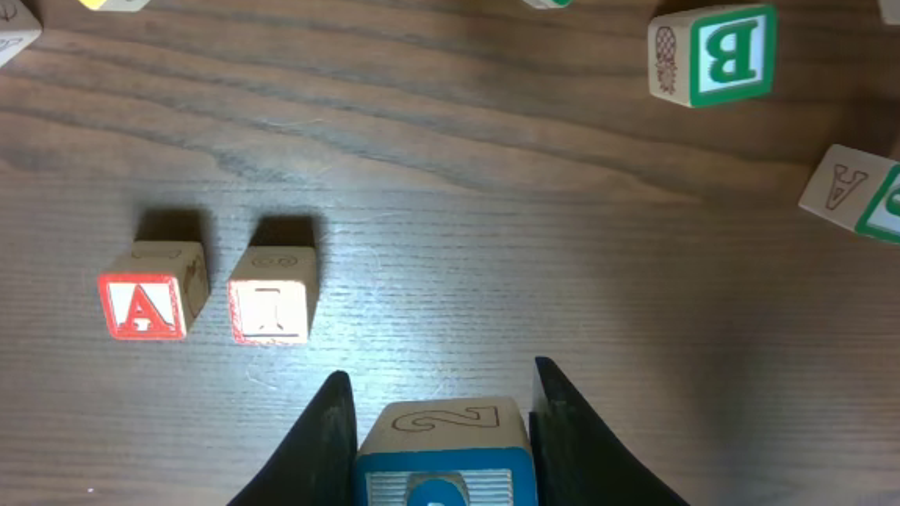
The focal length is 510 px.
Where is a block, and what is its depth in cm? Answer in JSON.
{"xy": [152, 285], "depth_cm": 19.1}
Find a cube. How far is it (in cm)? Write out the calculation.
Position in the image: (711, 44)
Edges: (710, 8), (715, 104)
Size in the image = √((715 − 710)² + (104 − 8)²) = 96 px
True size ≈ 3.2 cm
Depth = focal length × true size / size in the image = 510 × 3.2 / 96 = 17.0 cm
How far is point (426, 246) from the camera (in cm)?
22.6
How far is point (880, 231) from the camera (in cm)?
20.4
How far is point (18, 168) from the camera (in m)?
0.201
